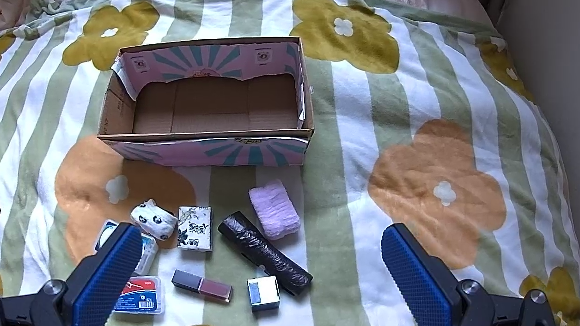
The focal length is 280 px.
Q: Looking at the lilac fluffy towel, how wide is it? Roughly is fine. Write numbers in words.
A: five centimetres
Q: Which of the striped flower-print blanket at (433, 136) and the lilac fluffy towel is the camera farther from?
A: the striped flower-print blanket
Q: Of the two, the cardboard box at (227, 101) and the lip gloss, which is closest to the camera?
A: the lip gloss
